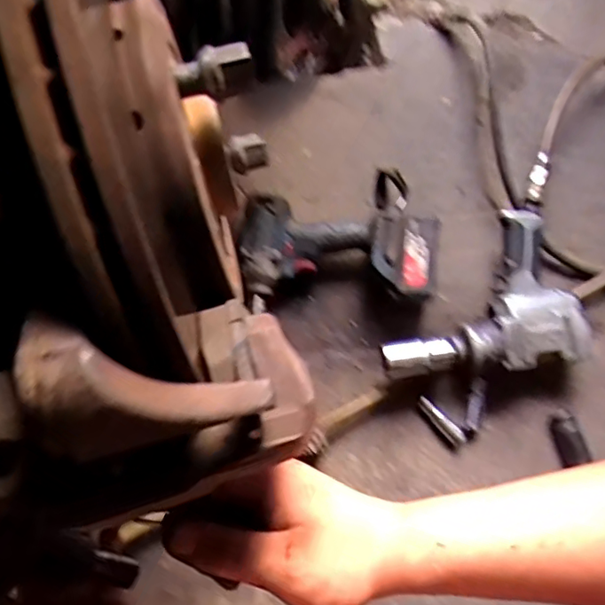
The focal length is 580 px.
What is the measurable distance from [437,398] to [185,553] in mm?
466

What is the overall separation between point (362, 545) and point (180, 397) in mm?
178

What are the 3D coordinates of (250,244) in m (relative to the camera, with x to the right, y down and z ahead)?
(-0.062, -0.069, 0.692)

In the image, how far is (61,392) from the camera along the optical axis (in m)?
0.163

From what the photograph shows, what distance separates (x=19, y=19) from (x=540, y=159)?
2.515 ft

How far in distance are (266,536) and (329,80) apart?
0.706 m

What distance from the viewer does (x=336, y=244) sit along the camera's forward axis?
0.717 m

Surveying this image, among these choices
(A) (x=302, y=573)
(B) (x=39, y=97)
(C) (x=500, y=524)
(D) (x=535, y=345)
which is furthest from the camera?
(D) (x=535, y=345)

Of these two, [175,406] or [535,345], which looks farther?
[535,345]

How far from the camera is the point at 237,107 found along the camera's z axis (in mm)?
786

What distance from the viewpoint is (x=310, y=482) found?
33.0 cm

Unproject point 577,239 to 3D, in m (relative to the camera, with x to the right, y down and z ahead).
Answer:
(0.377, -0.087, 0.796)

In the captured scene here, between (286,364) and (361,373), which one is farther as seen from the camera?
(361,373)

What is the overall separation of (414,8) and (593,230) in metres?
0.490

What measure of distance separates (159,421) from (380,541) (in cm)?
19.0

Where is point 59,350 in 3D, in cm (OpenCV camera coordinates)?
(-7.0, 1.4, 16.7)

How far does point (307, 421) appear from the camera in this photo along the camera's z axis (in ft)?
0.686

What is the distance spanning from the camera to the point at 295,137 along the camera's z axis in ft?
2.670

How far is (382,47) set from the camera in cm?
92.3

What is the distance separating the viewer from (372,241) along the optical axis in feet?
2.333

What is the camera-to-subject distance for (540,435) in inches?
27.80

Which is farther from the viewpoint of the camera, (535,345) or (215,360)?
(535,345)

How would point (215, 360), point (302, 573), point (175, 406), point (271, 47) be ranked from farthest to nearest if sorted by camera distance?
point (271, 47) > point (302, 573) > point (215, 360) > point (175, 406)
